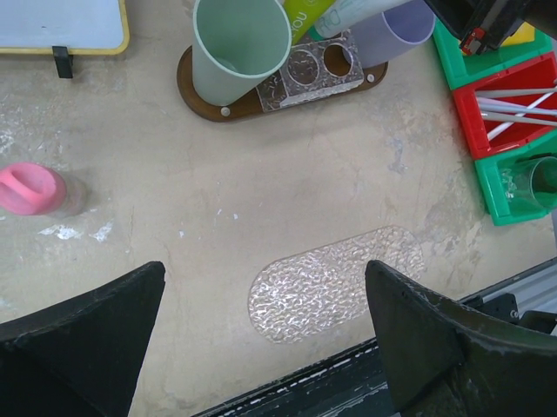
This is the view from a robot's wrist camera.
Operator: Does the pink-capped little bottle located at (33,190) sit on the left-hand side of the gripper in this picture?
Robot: yes
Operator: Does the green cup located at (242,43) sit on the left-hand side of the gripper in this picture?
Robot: yes
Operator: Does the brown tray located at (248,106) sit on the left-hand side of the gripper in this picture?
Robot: yes
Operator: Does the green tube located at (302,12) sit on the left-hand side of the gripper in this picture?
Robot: no
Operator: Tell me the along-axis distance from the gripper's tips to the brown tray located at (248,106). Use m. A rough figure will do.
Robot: 0.30 metres
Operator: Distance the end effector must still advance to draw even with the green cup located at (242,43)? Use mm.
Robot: 300 millimetres
